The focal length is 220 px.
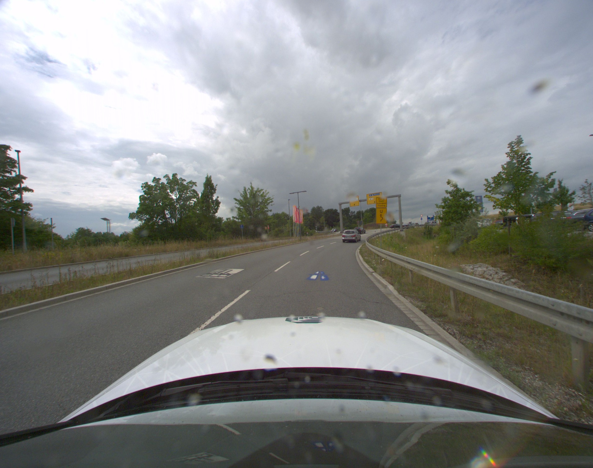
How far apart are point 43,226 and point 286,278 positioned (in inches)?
1065

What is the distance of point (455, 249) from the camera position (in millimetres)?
17209

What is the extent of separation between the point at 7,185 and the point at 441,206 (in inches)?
1362

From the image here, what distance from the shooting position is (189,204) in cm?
2831

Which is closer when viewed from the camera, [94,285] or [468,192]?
[94,285]

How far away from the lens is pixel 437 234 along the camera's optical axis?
160 ft

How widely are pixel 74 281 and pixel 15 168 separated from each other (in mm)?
20481

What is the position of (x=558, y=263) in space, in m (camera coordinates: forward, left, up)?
(8.19, -9.53, -1.14)

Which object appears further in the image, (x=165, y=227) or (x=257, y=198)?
(x=257, y=198)

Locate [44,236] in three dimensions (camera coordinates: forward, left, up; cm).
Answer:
(2028, 2337, -32)

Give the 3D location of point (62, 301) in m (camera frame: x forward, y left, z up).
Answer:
(4.98, 5.34, -1.52)

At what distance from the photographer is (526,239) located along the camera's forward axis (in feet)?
28.8

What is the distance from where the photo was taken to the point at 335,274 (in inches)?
320

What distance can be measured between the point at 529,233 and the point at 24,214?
3435cm

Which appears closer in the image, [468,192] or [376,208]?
[376,208]

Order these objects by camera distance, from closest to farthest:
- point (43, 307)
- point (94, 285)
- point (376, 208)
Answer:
point (43, 307) < point (94, 285) < point (376, 208)

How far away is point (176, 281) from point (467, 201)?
2014 centimetres

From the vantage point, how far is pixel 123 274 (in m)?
7.82

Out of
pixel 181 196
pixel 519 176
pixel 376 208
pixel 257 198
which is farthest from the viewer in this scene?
pixel 257 198

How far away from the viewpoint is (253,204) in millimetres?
39142

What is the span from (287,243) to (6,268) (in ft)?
63.6

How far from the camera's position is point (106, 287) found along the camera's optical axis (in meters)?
5.99

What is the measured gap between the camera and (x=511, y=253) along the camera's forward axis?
10.0 meters
